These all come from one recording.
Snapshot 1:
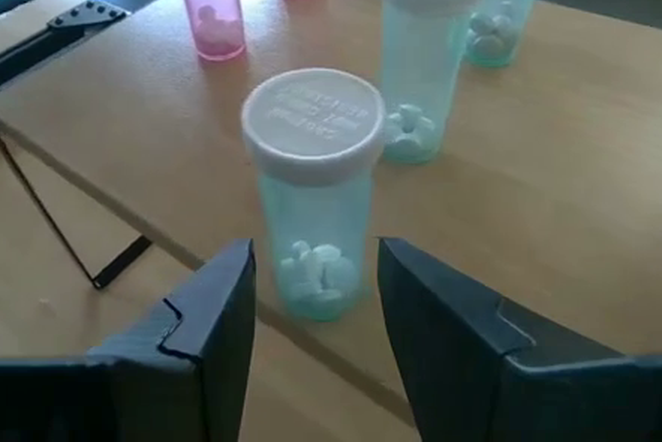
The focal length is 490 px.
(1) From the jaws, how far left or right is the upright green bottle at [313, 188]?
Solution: 4mm to the left.
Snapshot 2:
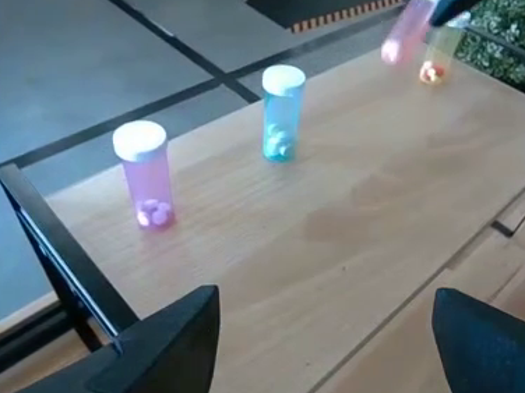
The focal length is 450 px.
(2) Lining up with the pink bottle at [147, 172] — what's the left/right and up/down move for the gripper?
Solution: 88mm to the left and 3mm up.
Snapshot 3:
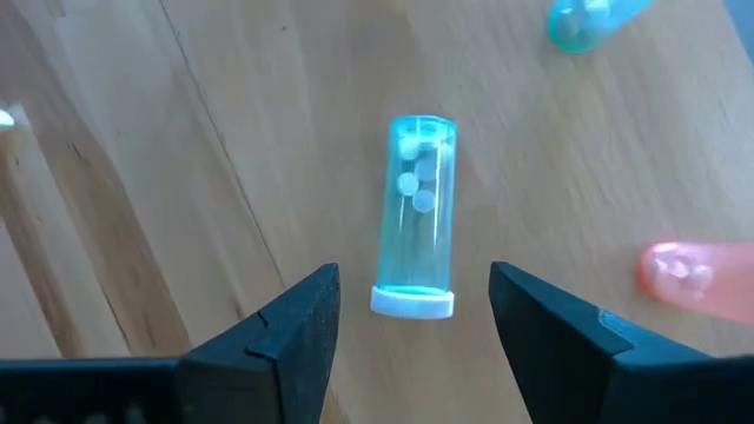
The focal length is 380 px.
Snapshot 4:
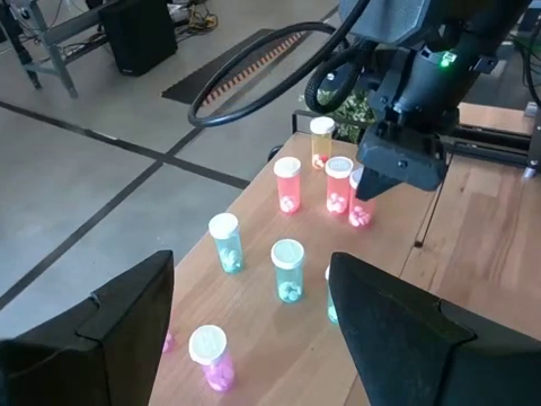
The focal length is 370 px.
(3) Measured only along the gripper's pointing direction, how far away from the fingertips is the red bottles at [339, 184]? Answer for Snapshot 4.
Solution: 272mm.
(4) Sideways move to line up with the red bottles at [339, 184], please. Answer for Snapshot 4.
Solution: 109mm to the right.
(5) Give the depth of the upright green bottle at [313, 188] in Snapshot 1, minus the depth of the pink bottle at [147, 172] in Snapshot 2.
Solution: -146mm.
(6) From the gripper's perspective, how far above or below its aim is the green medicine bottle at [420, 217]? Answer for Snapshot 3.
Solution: 7mm up.
